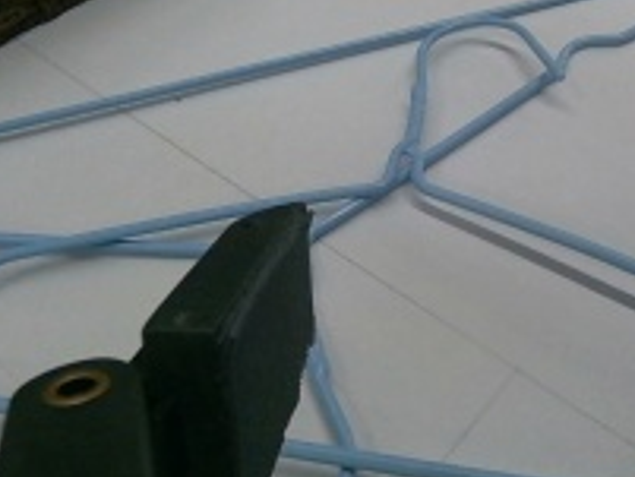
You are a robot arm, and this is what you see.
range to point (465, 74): 27.8 cm.
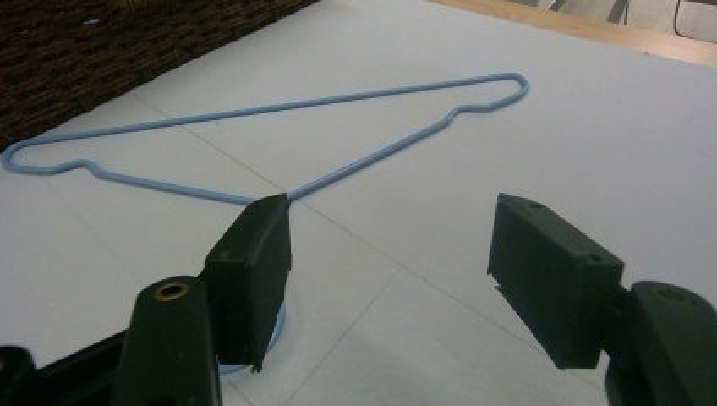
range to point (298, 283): 18.6 cm.
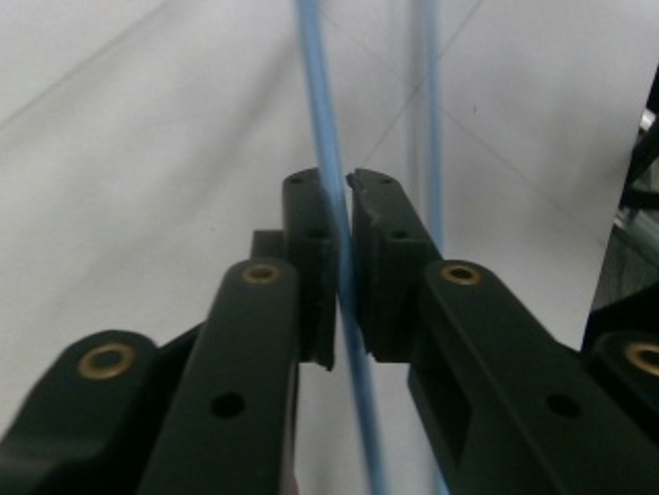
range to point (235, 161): 14.6 cm.
